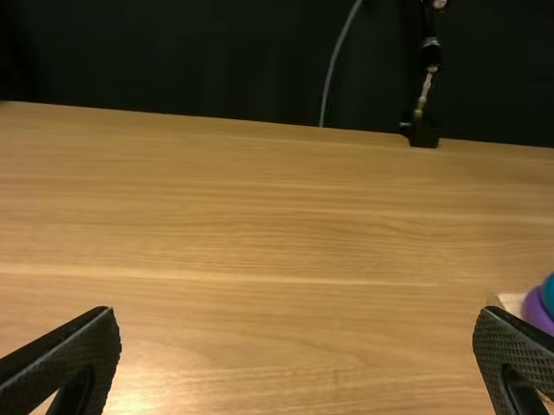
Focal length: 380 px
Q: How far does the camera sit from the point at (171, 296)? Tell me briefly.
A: Roughly 0.293 meters.
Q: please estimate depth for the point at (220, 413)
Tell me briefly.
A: It's roughly 0.222 meters from the lens.
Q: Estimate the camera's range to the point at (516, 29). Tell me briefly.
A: Depth: 0.623 meters.
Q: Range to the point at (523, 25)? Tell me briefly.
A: Its depth is about 0.619 meters.
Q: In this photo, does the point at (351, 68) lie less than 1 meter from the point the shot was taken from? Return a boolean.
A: true
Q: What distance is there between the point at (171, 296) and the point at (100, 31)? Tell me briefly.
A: About 0.499 meters, straight-line.
